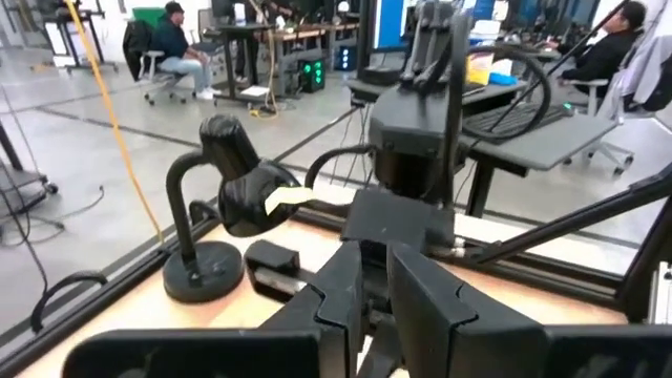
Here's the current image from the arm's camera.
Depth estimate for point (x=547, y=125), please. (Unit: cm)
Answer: approximately 120 cm
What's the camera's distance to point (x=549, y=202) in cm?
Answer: approximately 246 cm
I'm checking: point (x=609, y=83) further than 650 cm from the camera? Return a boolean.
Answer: false
